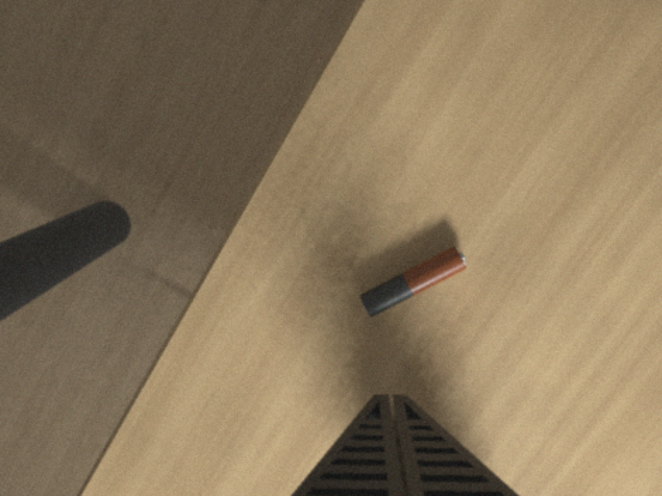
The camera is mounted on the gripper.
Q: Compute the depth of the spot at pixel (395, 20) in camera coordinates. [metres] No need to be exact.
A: 0.23 metres.
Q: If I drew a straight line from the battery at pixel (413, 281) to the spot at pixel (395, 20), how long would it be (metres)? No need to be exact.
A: 0.10 metres.
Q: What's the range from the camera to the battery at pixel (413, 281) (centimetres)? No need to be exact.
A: 24 centimetres.
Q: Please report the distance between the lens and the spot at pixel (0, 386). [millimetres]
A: 1252 millimetres.
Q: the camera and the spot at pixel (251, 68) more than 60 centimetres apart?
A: Yes.
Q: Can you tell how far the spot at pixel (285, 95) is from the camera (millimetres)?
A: 1105 millimetres.
